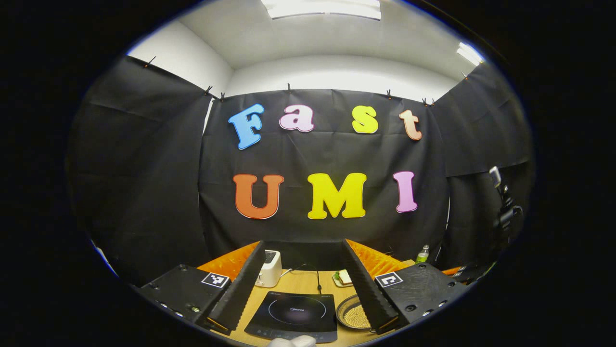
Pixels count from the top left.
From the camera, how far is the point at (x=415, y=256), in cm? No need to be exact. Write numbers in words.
Seventy-two centimetres.

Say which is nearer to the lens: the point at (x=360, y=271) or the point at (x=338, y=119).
The point at (x=360, y=271).

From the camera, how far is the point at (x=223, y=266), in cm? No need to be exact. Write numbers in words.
Eight centimetres.

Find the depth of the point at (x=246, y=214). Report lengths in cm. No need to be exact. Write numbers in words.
Eighty-two centimetres.

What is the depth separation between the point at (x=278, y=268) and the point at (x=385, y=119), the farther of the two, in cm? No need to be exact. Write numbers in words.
Thirty centimetres.

